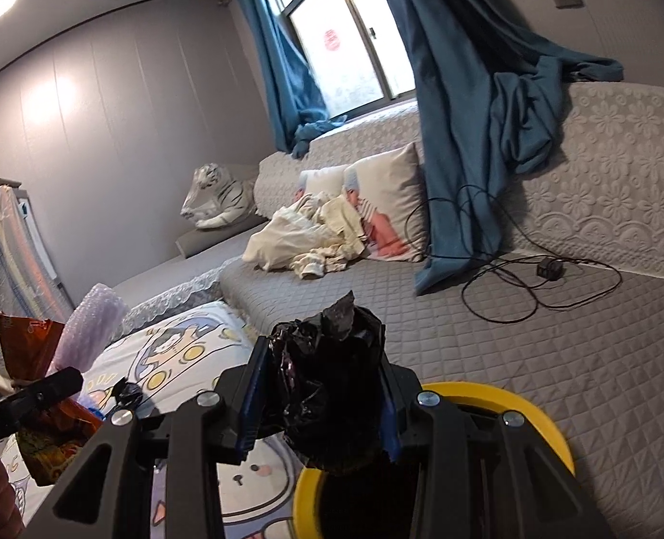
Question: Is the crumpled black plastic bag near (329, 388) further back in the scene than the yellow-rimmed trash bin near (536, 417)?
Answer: no

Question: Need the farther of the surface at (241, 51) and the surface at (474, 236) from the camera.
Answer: surface at (241, 51)

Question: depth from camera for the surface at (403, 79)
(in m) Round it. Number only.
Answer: 1.4

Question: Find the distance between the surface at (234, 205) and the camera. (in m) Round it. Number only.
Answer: 2.2

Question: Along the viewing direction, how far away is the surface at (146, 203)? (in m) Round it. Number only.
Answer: 2.0

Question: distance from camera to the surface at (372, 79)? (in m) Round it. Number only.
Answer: 1.5

